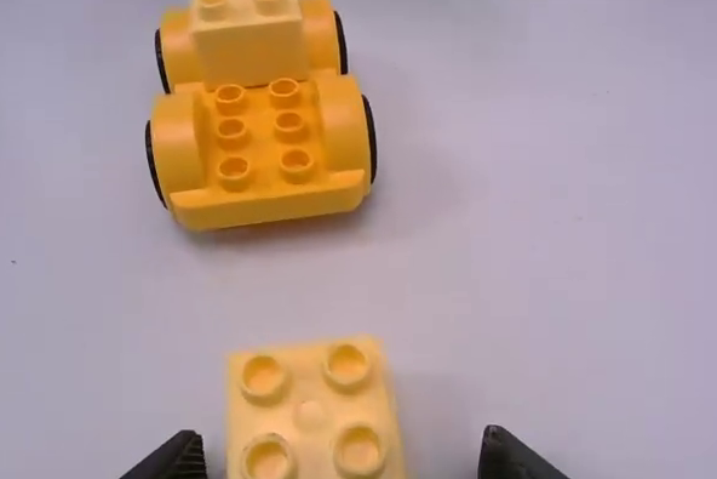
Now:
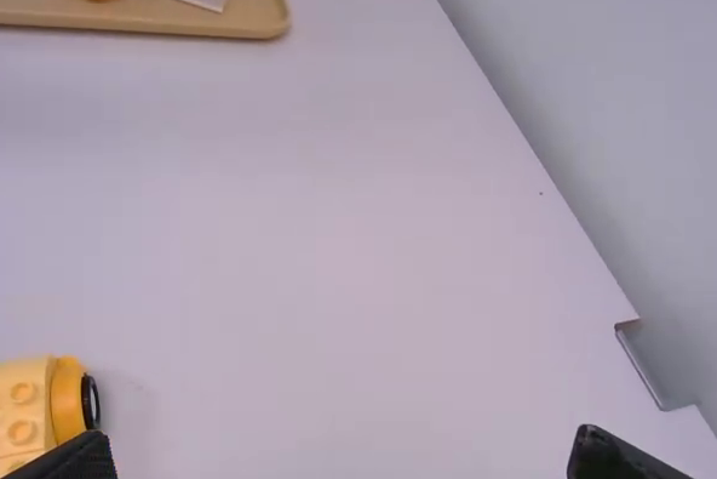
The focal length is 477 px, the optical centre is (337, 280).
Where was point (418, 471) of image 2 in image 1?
out of view
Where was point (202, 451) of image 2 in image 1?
[486, 128]
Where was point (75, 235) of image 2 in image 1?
out of view
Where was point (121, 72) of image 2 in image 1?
out of view
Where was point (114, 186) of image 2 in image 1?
out of view
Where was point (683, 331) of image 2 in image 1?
out of view
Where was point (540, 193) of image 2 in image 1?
out of view
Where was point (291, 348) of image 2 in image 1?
[579, 44]
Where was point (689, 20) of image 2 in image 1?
out of view
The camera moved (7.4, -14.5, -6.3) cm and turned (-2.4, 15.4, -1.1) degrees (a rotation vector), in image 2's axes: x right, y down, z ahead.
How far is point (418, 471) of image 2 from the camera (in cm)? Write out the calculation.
Match in image 1: out of view, so can't triangulate
Depth by eye ~ 25.4 cm
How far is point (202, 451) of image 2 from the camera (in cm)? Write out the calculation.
Match in image 1: (486, 128)
Lens distortion: small
Corrected for the turn = (486, 128) rotated by (2.4, -15.4, 1.1) degrees = (357, 115)
Parallax in y = 115 - 451 = -336 px
Pixels from centre = 115 - 280 = -165 px
Depth = (focal length * move down - pixels from centre * move ahead) / parallax = (477 * (-14.5) - (-165) * (-6.3)) / (-336) = (-6916.5 - 1039.5) / (-336) = -7956 / (-336) = 23.7 cm
